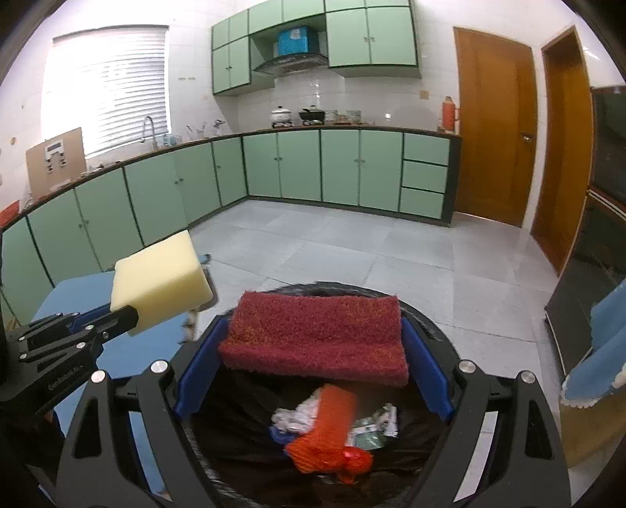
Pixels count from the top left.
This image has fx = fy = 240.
depth from camera for the bin at (235, 430)
I need it in metres. Reply in plain English.
Answer:
The scene depth at the bin at (235, 430) is 0.26 m.
Compute the depth of the spot at pixel (121, 262) in camera coordinates. I need it in metres. Reply in plain English.
Answer:
Along the camera's viewing axis, the spot at pixel (121, 262) is 0.18 m out.
What's the camera depth reading for the spot at pixel (300, 100) in metres? Reply in plain English.
Answer:
The camera sees the spot at pixel (300, 100) at a depth of 2.26 m.
how far is it the bin at (235, 430) to the spot at pixel (121, 262)
I need it in metres. Reply in plain English.
Answer:
The actual distance between the bin at (235, 430) and the spot at pixel (121, 262) is close to 0.27 m.
